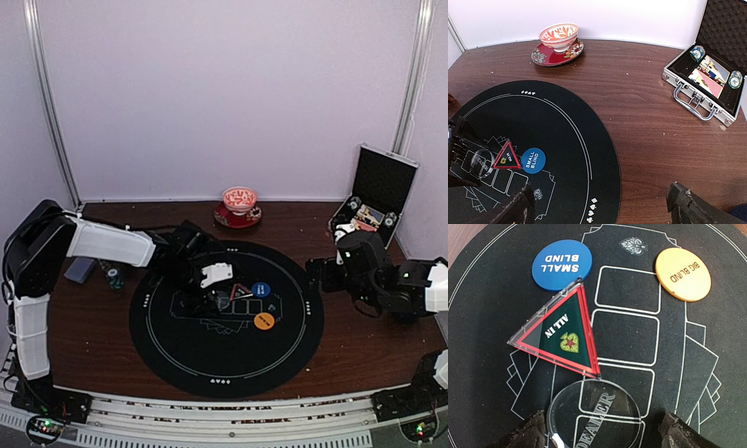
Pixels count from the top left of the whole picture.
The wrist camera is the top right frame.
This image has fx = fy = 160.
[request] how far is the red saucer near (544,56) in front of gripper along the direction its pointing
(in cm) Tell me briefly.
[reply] About 38.9 cm along the axis.
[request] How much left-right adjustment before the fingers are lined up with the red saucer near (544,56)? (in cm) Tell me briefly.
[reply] Best guess: 16.5 cm left.
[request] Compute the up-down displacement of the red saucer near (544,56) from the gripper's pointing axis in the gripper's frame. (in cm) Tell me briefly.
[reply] The red saucer near (544,56) is 6.2 cm up.
